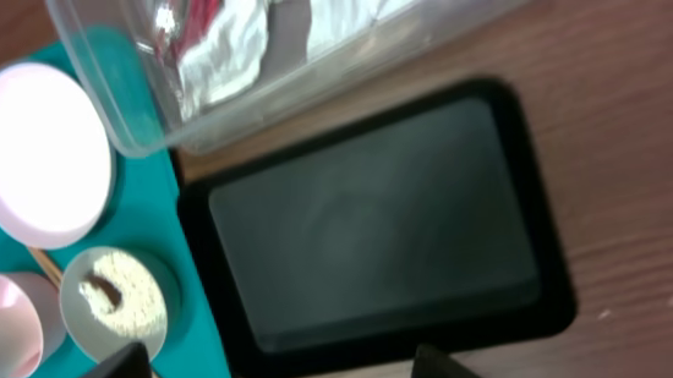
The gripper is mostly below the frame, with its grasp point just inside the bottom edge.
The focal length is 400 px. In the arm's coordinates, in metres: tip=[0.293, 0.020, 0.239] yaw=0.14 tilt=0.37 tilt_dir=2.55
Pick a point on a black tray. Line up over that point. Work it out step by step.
Black tray: pixel (373, 237)
Spot straight below the gripper: (364, 208)
Error right in the image ~ 0.009 m
Error up in the image ~ -0.024 m
Image right, in the arm's axes = (cos(yaw), sin(yaw)) = (cos(0.14), sin(0.14)) = (0.990, 0.140)
Image up, in the arm's axes = (-sin(yaw), cos(yaw)) = (-0.140, 0.990)
Move = error right * image right + error up * image up = 0.009 * (0.990, 0.140) + (-0.024) * (-0.140, 0.990) = (0.012, -0.022) m
Target = tip + move = (0.293, 0.020) + (0.012, -0.022) = (0.305, -0.002) m
Length of the move = sqrt(0.012**2 + (-0.022)**2) = 0.025 m
Already lined up (within 0.02 m)? 0.025 >= 0.02, so no
